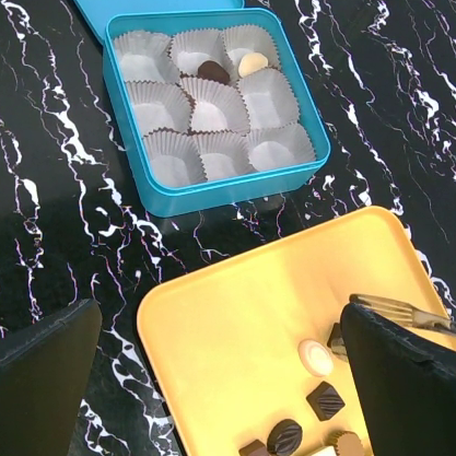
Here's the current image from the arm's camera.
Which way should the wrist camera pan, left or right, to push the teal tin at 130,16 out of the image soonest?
Right.
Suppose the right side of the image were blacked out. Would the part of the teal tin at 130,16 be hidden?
No.
